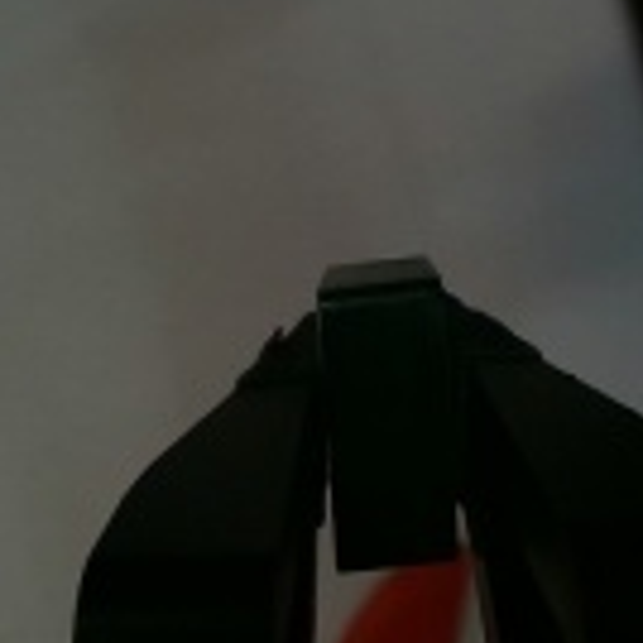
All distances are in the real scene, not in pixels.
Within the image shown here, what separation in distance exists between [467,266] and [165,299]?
0.097 metres

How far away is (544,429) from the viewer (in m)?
0.093

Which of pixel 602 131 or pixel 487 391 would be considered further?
pixel 602 131

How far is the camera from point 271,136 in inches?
8.95

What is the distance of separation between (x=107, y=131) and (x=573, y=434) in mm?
187

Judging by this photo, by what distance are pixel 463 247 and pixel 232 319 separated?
74mm

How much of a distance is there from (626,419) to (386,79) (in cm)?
13.9

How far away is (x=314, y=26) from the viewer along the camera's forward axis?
0.219 meters

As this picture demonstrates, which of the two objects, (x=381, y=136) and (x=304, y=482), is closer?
(x=304, y=482)

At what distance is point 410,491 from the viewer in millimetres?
107

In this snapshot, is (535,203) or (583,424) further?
(535,203)

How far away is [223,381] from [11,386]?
0.255 ft

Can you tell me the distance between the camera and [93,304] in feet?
0.822

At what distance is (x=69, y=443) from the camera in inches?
10.25

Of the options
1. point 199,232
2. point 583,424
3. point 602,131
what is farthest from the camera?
point 199,232

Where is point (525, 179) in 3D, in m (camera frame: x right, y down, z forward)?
(0.058, -0.030, 0.211)

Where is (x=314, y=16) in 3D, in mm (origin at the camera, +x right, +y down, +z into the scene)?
(-2, -68, 219)

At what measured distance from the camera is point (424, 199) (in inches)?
8.61

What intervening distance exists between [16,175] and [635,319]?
0.650 ft

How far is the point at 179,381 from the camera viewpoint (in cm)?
24.7

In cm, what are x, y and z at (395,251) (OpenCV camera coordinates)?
(2.2, -1.6, 22.3)

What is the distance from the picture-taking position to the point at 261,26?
223 millimetres

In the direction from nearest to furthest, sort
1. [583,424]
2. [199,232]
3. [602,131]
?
[583,424] < [602,131] < [199,232]
